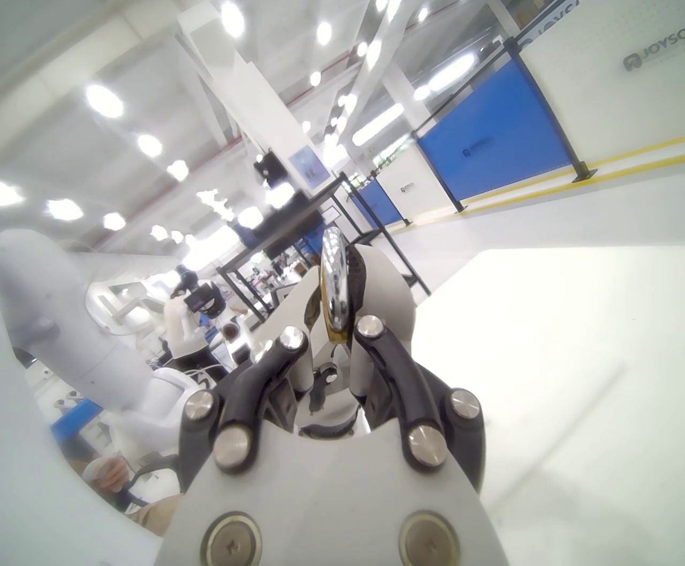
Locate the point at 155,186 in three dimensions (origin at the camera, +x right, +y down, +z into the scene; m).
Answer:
(-3.467, -1.621, 4.697)

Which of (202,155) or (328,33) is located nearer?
(328,33)

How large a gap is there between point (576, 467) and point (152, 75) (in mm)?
4693

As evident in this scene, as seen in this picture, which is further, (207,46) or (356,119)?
(356,119)

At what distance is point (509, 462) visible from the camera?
0.908 feet

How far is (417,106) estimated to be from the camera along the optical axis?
5.077 meters

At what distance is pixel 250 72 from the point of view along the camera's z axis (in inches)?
122.81

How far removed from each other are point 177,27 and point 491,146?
3.554m

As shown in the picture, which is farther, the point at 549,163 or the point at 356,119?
the point at 356,119

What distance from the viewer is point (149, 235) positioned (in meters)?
5.253

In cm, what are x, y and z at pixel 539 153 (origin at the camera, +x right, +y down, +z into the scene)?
(171.6, -103.0, 213.0)

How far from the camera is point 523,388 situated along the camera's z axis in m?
0.338

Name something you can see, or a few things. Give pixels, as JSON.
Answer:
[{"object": "glossy chrome shackle", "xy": [334, 284]}]

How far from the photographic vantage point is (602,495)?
0.657ft

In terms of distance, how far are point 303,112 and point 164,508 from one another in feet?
19.750

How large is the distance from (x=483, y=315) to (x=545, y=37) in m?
2.200

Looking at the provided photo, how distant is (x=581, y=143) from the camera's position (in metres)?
1.811

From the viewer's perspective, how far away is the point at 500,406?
33.9 centimetres
